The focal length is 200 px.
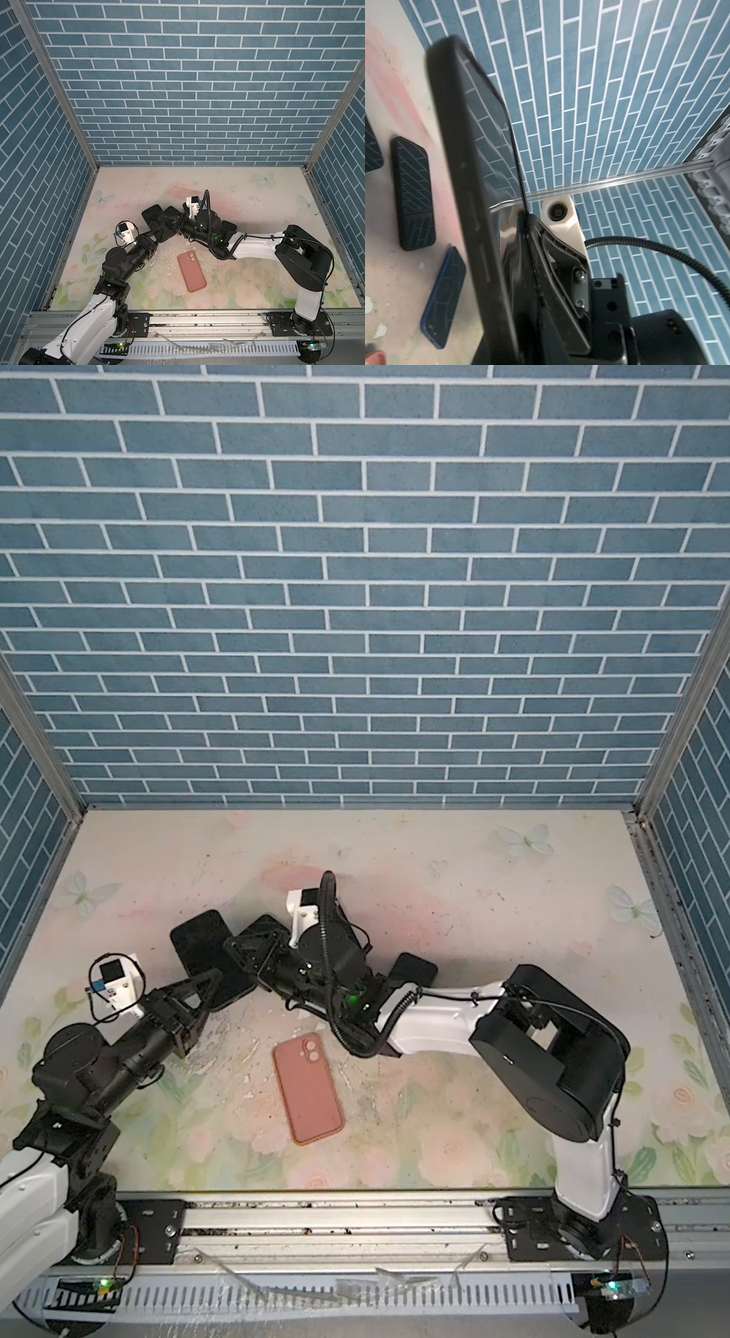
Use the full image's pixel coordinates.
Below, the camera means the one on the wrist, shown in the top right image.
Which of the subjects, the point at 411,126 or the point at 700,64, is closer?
the point at 411,126

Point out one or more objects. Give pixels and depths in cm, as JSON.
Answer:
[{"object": "small black phone", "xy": [413, 192], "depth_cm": 26.8}, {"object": "blue phone", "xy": [444, 296], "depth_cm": 30.5}]

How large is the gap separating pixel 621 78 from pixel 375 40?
56.6 centimetres

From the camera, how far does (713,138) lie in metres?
0.906

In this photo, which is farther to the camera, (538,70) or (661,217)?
(661,217)

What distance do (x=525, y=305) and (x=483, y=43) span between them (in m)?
0.538

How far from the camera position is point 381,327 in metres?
0.186

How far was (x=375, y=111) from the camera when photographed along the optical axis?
0.237m

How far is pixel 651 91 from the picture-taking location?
26.67 inches

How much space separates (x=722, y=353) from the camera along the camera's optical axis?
0.681 m

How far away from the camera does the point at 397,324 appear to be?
8.19 inches

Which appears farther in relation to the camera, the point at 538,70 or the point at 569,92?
the point at 569,92

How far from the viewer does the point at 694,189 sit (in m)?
0.984

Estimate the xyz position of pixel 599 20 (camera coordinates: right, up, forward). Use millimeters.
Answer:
(107, 326, 492)

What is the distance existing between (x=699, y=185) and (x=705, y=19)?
646 mm

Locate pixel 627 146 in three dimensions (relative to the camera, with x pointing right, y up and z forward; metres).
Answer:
(0.302, 0.126, 0.866)

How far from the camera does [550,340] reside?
0.221 ft

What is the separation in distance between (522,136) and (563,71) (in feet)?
0.764
